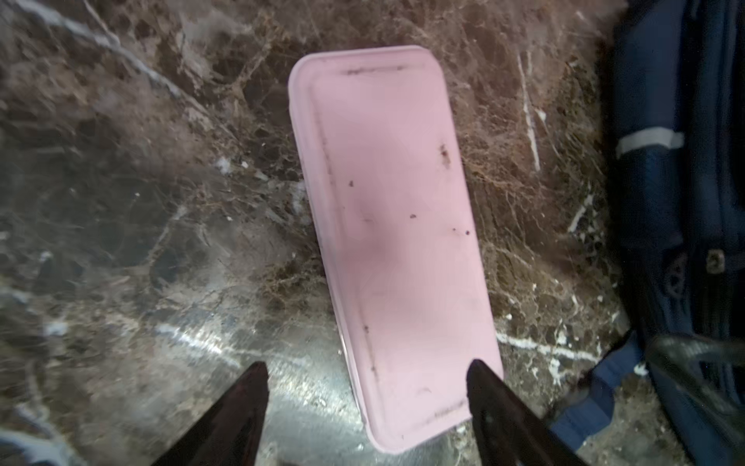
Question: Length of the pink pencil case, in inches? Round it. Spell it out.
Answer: eight inches

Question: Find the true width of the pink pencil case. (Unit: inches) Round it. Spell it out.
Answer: three inches

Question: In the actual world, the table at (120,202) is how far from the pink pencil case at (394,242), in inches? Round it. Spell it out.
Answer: six inches

